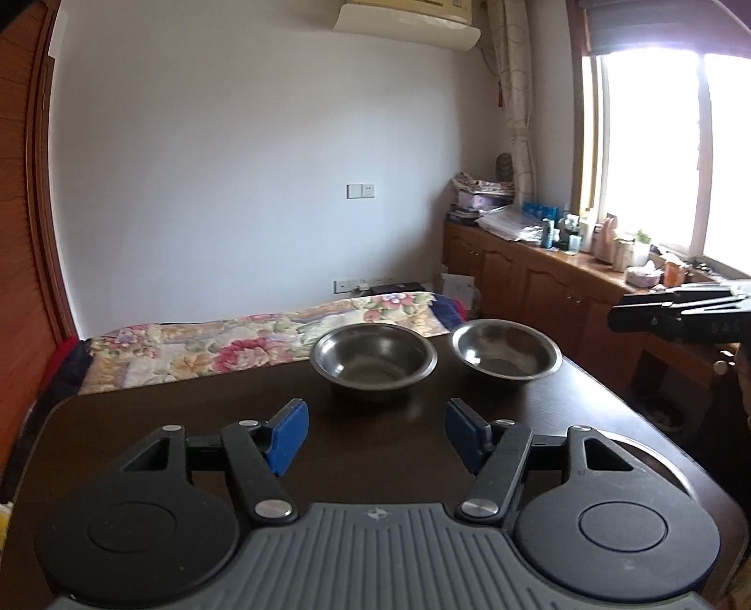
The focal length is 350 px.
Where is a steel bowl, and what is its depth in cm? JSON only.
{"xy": [374, 356], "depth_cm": 41.1}
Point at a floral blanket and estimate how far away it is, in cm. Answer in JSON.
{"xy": [144, 354], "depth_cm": 101.3}
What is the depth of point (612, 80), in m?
1.227
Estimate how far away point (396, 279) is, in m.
2.300
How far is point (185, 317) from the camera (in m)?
1.930
